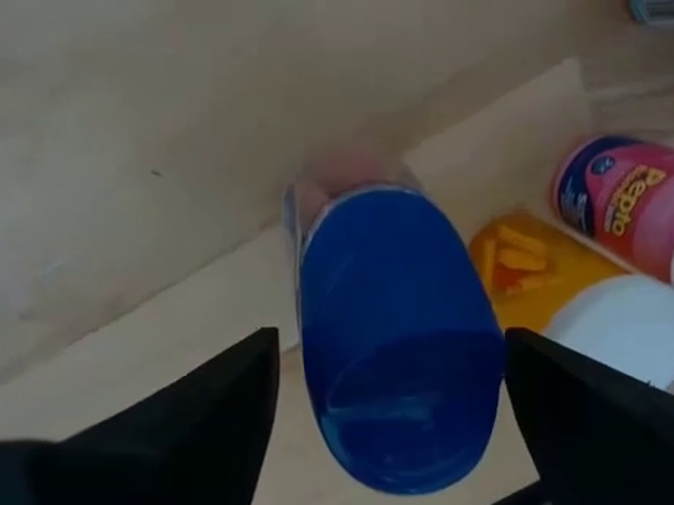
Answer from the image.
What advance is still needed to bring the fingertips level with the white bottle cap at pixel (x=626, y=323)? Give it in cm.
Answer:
1.5
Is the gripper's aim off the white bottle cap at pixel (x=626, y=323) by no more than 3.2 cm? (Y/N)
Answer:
N
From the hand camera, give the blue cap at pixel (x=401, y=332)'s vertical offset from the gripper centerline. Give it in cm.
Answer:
up 1.7
